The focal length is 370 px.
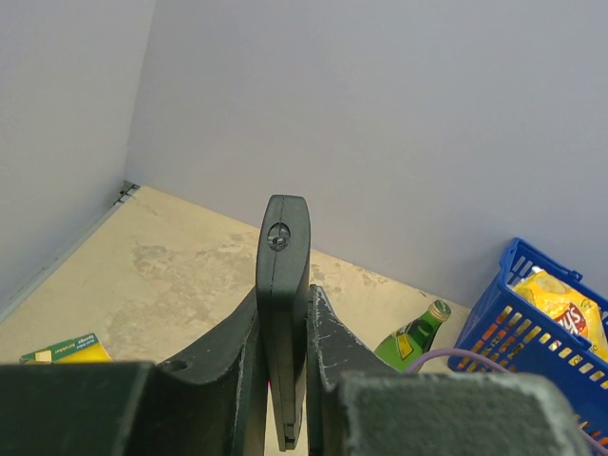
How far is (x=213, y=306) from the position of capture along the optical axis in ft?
1.912

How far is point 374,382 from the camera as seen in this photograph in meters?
0.032

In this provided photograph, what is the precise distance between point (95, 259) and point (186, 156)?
26.8 cm

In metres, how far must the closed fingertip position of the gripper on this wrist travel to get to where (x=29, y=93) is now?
0.424

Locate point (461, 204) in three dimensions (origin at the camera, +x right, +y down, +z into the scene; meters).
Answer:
(0.309, -0.054, 0.755)

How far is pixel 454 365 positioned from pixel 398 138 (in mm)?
434

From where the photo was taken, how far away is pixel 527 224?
0.772 metres

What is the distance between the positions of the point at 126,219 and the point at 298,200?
642 mm

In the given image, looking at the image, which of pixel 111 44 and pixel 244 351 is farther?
pixel 111 44

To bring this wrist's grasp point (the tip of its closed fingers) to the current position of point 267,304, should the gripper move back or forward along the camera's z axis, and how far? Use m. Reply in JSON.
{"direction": "back", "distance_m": 0.059}

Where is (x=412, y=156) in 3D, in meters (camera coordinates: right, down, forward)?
(0.197, -0.143, 0.707)

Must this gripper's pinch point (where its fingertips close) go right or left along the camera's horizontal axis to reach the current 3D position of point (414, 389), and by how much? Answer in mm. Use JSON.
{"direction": "right", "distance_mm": 17}

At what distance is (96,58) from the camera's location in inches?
19.50

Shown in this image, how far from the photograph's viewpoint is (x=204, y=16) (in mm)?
600

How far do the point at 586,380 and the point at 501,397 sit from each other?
688mm

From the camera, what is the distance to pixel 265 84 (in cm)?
65.1

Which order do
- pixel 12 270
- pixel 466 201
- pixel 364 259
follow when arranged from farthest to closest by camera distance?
pixel 364 259
pixel 466 201
pixel 12 270

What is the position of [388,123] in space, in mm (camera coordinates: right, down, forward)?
(143, -196, 677)

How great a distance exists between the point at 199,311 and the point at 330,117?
40.4 centimetres

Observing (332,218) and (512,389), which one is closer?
(512,389)

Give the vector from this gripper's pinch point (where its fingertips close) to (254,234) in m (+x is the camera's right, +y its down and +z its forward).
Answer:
(-0.109, -0.018, 0.632)

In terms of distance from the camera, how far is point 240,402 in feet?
0.241

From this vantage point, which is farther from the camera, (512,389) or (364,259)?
(364,259)

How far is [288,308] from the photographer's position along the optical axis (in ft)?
0.294

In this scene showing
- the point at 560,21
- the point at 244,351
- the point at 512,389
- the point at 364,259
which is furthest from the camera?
the point at 364,259

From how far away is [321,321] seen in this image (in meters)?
0.102

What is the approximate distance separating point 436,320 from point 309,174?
14.86 inches
